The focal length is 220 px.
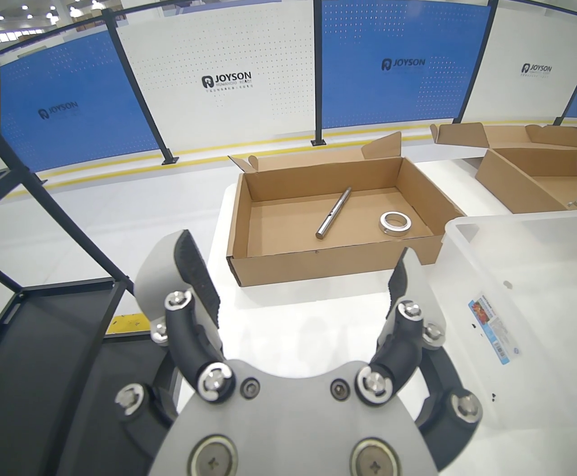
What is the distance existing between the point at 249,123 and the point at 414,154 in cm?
125.6

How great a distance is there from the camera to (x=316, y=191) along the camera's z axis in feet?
1.422

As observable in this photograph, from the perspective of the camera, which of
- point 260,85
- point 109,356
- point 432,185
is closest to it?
point 432,185

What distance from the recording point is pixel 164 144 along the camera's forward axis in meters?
1.641

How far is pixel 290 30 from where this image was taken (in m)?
1.260

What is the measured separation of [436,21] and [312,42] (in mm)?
836

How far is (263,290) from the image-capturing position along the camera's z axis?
0.969 ft

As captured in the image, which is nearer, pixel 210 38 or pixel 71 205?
pixel 210 38

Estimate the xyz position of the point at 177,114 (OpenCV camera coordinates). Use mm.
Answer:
(-761, -903, 1514)

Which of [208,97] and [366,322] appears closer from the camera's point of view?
[366,322]

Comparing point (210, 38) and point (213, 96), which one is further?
point (213, 96)

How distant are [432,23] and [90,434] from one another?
2659 millimetres

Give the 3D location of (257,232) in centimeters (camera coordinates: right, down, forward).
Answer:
(-4.4, -1.3, 37.6)

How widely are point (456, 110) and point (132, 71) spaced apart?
242.1 cm

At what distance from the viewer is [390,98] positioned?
1590 mm

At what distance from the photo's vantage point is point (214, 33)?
1.238m

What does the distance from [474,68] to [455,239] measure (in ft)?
7.082

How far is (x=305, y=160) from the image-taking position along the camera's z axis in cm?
55.6

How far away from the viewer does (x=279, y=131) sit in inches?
66.71

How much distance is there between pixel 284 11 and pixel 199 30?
1.717ft

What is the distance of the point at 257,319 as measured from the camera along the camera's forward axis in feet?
0.871

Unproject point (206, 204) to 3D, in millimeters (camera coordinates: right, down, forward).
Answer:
(-496, -226, 1385)

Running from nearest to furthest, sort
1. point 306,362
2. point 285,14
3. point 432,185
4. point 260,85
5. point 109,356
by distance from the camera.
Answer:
point 306,362
point 432,185
point 109,356
point 285,14
point 260,85
